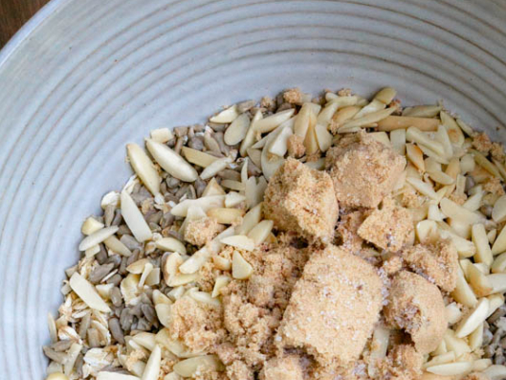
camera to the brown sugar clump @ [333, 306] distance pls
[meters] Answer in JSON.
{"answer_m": 0.331}

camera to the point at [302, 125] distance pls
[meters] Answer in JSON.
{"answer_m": 0.361}

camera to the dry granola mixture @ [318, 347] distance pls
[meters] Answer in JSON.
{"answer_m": 0.331}

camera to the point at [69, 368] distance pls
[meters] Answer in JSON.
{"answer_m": 0.353}

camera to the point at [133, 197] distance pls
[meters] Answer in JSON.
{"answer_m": 0.363}

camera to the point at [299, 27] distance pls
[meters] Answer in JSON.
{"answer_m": 0.359}

